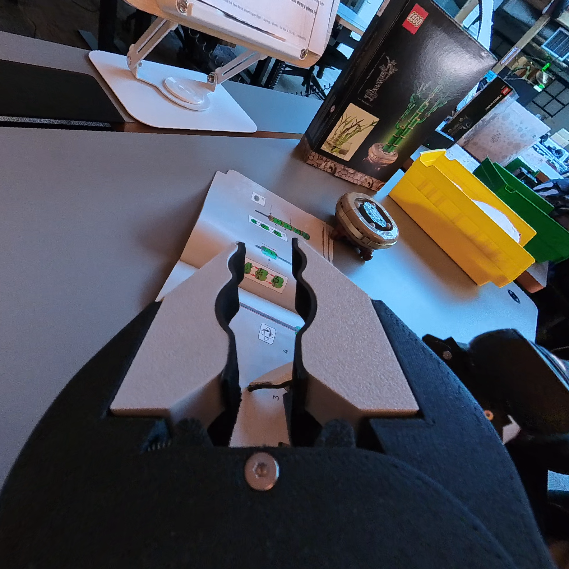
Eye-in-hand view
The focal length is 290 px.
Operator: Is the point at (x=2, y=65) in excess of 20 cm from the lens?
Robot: yes
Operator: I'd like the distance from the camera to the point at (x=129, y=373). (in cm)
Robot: 7.1 cm
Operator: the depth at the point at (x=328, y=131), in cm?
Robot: 48.3 cm
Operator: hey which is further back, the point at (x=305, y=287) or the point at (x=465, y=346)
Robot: the point at (x=465, y=346)
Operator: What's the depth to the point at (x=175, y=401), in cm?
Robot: 6.5 cm
